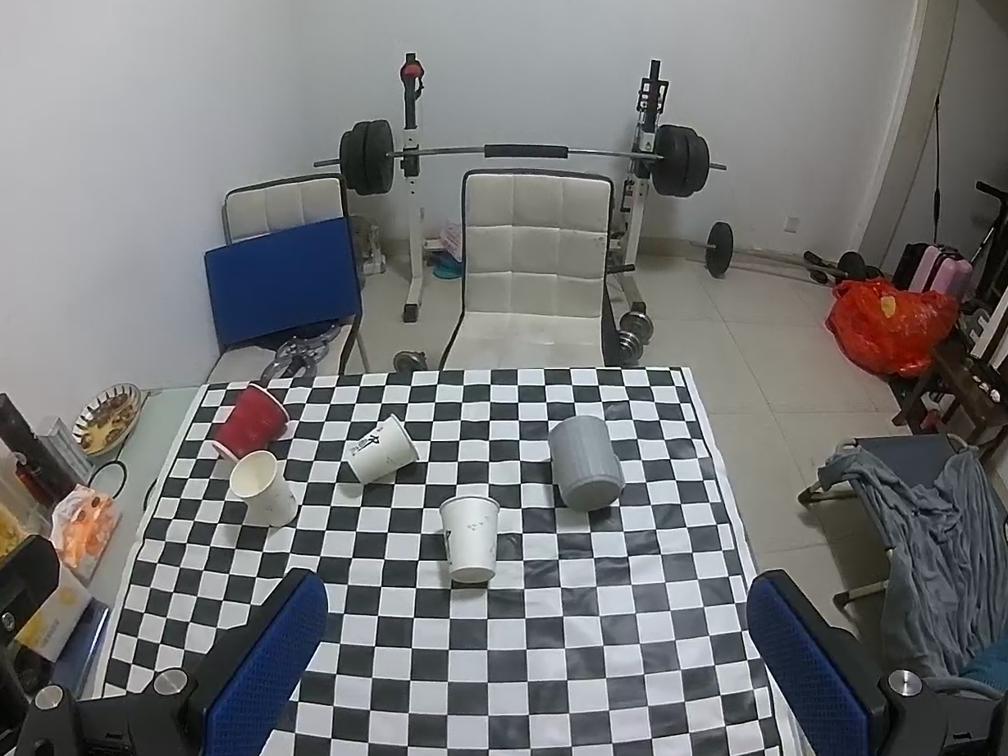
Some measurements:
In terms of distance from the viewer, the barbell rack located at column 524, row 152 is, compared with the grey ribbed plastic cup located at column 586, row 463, farther.
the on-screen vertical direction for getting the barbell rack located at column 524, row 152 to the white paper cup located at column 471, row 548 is down
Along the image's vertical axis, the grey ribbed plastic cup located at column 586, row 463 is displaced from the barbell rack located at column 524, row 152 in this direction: down.
